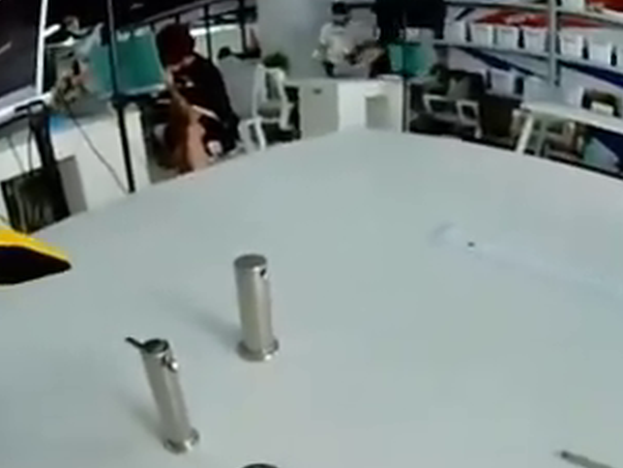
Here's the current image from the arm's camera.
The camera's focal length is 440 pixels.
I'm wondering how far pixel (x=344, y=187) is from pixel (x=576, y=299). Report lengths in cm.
Just about 34.9 cm.
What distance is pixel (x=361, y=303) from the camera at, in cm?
I'd say 32.2 cm.
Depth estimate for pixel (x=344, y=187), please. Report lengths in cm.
The depth is 60.2 cm.
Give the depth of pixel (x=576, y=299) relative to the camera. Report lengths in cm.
It's about 32.7 cm away.
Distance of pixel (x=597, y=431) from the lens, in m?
Depth: 0.193 m.
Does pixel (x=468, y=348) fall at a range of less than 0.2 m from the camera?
no
